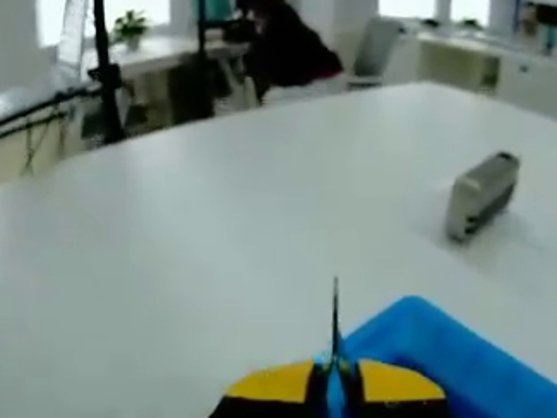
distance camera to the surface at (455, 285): 28.9 centimeters.
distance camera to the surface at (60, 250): 35.5 centimeters.
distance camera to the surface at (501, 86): 210.4 centimeters.
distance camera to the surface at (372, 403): 7.6 centimeters.
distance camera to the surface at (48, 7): 284.5 centimeters.
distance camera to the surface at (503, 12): 441.1 centimeters.
